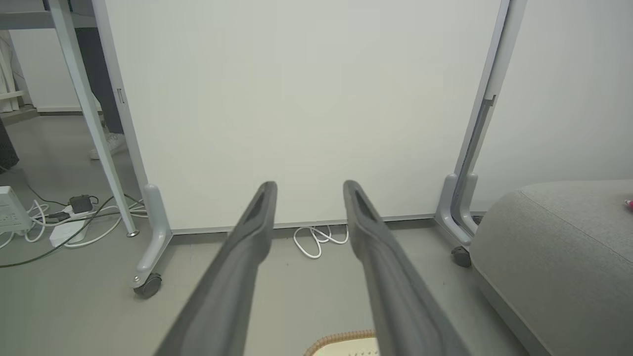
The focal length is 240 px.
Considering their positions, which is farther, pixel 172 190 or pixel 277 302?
pixel 172 190

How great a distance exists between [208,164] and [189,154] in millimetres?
60

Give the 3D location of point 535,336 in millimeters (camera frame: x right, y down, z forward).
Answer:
(420, 321, 441)

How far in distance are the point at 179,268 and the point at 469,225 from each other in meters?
0.984

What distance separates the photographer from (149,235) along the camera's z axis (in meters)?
0.872

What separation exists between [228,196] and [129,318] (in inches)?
15.55

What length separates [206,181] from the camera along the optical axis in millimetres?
725

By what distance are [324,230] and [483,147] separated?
0.619 meters

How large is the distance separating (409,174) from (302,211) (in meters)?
0.375

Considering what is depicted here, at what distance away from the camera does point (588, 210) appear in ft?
1.411

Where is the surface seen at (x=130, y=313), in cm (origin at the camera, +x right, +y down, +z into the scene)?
(-48.8, 37.3, 60.2)

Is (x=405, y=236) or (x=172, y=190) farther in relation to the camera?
(x=405, y=236)

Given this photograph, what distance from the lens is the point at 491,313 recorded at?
0.623 metres

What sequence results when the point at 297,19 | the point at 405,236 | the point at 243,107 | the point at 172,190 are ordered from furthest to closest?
the point at 405,236, the point at 172,190, the point at 243,107, the point at 297,19

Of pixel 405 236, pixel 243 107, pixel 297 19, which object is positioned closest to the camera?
pixel 297 19

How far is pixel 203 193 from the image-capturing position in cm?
74.0

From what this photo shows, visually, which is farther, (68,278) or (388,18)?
(68,278)

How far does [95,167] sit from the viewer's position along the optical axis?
136.1 cm

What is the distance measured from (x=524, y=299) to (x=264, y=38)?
2.647 feet

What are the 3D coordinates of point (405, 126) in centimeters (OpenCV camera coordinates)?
(26.2, -13.2, 72.8)

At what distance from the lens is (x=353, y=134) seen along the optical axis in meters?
0.717

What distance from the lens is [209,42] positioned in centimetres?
57.2

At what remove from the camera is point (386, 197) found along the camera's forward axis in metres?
0.833
